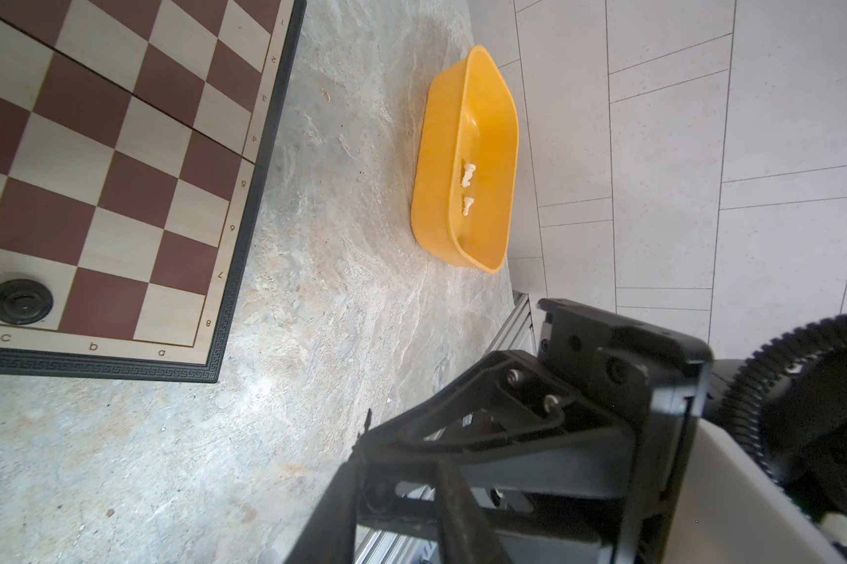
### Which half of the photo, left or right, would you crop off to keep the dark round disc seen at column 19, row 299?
right

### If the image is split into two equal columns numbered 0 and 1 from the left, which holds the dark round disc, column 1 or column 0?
column 0

